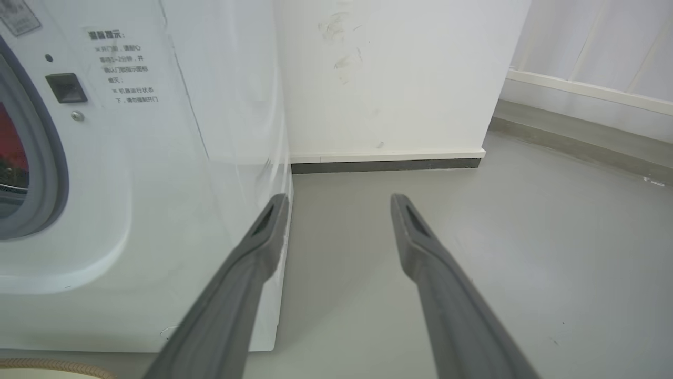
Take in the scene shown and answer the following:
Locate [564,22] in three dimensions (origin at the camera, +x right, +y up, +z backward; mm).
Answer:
(1010, 724, -1086)

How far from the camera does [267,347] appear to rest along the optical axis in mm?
457

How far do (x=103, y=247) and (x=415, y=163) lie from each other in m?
0.875

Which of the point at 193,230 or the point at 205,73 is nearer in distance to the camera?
the point at 205,73

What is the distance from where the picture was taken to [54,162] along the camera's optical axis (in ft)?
0.758

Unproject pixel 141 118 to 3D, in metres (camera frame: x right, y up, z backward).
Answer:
(-0.145, 0.052, -0.191)

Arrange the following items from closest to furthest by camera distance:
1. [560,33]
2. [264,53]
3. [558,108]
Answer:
[264,53] < [560,33] < [558,108]

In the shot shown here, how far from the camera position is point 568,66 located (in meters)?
1.145

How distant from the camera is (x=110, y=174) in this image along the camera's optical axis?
0.242 meters

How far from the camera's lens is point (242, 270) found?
2.97 inches

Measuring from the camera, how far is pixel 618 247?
26.49 inches

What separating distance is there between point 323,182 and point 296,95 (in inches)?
11.90

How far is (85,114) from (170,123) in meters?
0.082

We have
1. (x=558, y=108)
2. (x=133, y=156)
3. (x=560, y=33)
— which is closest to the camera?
(x=133, y=156)

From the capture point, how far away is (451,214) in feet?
2.578

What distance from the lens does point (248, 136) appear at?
346 mm

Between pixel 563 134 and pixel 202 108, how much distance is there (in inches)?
54.63

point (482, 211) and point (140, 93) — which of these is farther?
point (482, 211)

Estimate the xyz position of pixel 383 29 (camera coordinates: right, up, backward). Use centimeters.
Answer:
(13.0, 42.7, -70.1)

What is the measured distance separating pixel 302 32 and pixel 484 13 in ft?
1.633

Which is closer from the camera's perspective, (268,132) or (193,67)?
(193,67)

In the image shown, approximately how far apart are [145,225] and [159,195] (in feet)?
0.156

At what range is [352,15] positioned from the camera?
2.227ft
